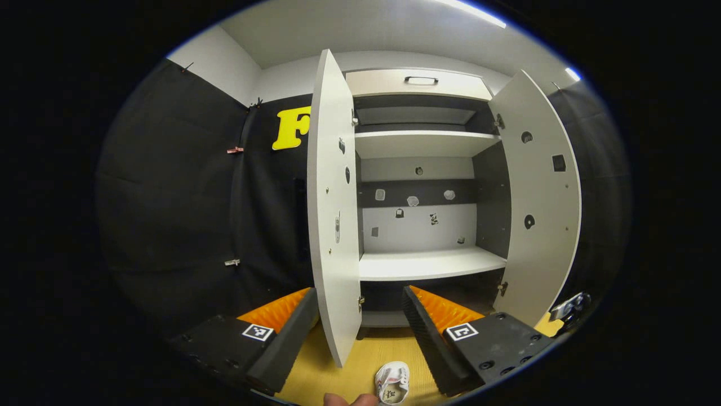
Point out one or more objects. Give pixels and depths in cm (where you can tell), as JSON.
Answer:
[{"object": "metal fitting", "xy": [570, 307]}, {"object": "cabinet", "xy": [428, 261], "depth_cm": 54.7}, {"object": "dark handle", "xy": [421, 80], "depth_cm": 42.9}]

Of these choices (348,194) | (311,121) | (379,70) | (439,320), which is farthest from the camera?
(379,70)

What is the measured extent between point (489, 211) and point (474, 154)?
0.914ft

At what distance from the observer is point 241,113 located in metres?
0.867

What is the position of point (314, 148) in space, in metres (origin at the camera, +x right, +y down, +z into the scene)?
(-0.060, -0.084, 0.220)

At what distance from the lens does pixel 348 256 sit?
0.367 metres

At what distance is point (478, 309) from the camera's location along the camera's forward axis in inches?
15.92

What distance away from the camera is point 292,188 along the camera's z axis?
3.090 feet

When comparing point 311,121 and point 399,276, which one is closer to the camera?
point 311,121

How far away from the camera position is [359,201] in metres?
0.626

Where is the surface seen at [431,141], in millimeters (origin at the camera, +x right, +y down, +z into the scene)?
(234, -236, 526)

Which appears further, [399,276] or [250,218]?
[250,218]

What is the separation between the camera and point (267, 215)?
93.3cm

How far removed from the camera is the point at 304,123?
93.7 cm

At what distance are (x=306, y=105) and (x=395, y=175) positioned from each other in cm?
78.3

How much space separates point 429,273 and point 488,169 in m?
0.471

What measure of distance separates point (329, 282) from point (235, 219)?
0.923 meters

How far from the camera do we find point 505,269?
0.380 metres
